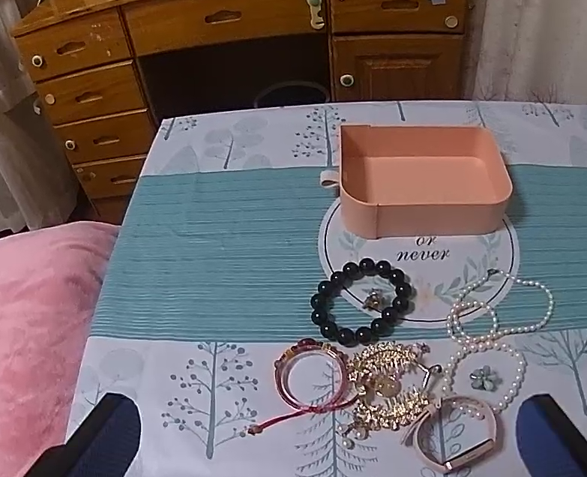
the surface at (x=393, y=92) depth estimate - 119.1 centimeters
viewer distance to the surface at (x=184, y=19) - 106.2 centimeters
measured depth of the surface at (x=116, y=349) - 41.4 centimeters
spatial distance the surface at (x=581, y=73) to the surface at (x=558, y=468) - 81.0 centimeters
